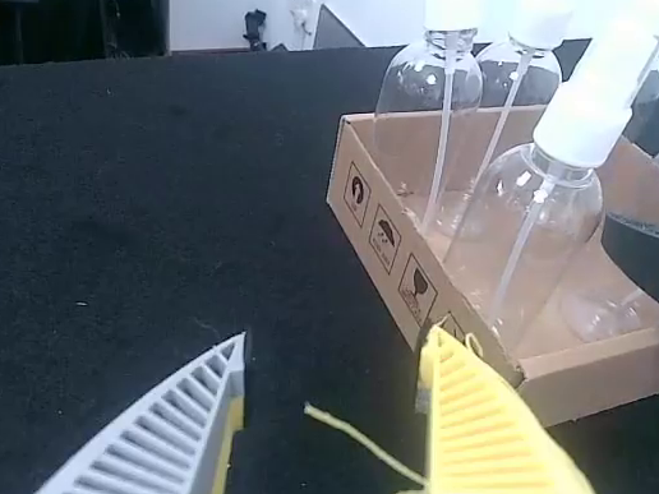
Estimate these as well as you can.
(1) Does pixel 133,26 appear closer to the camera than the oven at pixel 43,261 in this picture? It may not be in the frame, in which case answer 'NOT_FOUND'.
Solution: NOT_FOUND
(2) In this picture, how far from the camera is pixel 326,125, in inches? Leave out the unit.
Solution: 14.4
